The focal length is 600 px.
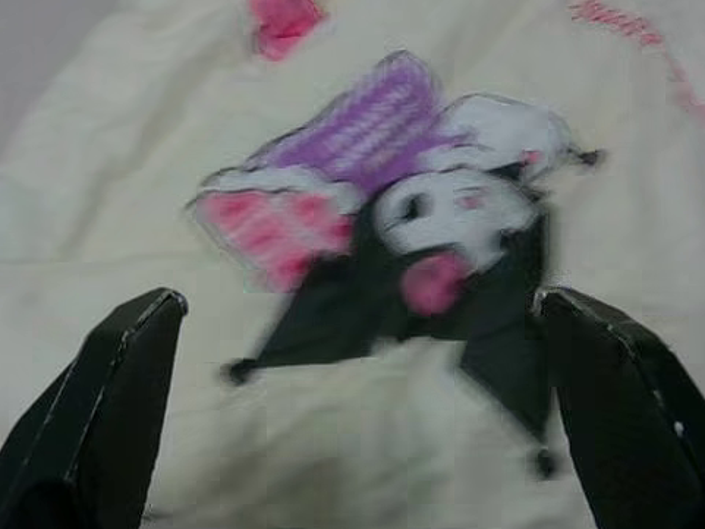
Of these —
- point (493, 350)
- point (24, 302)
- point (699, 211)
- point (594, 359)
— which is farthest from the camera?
point (699, 211)

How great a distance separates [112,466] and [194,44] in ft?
1.33

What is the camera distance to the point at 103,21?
1.479 ft

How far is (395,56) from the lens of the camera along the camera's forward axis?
1.437 feet

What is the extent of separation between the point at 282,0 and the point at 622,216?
0.30 m

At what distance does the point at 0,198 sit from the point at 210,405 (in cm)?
17.6

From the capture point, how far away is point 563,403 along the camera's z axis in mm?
107

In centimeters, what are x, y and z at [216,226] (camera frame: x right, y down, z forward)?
(-8.3, -2.3, 35.9)

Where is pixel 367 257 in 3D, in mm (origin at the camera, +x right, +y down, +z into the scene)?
(9, -5, 361)

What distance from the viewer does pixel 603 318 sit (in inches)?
3.67

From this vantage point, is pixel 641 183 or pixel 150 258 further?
pixel 641 183

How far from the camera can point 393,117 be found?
1.337ft

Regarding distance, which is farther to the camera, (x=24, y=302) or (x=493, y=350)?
(x=493, y=350)

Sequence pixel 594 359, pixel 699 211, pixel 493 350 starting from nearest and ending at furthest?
pixel 594 359
pixel 493 350
pixel 699 211

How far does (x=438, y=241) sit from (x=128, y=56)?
25.4 cm

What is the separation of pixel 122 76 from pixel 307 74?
129mm

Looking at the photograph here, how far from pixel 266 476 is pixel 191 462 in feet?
0.13

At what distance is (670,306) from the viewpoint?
365mm

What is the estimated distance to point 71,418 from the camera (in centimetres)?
7.1

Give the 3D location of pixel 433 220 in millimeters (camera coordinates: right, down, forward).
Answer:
(50, -28, 375)

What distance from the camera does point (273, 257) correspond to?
1.162 ft

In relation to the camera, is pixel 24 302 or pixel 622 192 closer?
pixel 24 302

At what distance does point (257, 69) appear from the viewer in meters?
0.42
